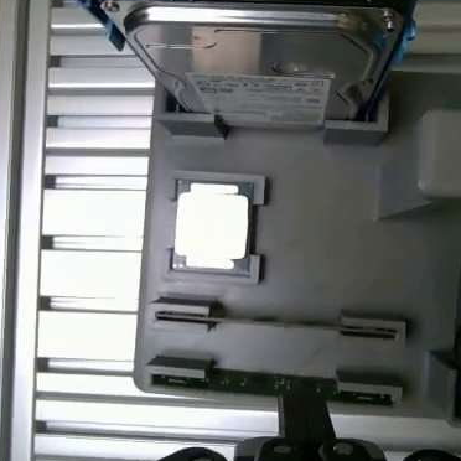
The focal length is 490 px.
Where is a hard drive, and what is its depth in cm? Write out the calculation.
Location: (254, 39)
Edges: (102, 22), (405, 45)
Size in pixels = sqrt((405 - 102)^2 + (45 - 22)^2) = 304 px
Physical size ≈ 10.9 cm
Depth = focal length * physical size / size in pixels = 490 * 10.9 / 304 = 17.6 cm
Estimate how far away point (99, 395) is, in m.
0.31
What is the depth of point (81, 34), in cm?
32.3
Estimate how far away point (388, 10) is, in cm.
15.3
